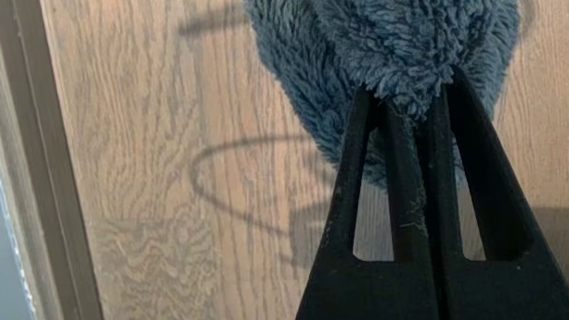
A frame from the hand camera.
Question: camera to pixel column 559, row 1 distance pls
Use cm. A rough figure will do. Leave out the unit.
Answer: 44

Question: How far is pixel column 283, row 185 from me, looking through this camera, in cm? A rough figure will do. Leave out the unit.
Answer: 54

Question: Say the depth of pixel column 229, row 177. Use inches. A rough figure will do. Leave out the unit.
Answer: 21

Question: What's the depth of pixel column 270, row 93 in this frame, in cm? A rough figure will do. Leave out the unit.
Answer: 50

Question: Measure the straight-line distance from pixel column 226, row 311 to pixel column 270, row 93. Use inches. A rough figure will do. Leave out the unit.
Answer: 9

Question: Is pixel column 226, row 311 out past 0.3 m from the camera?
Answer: yep

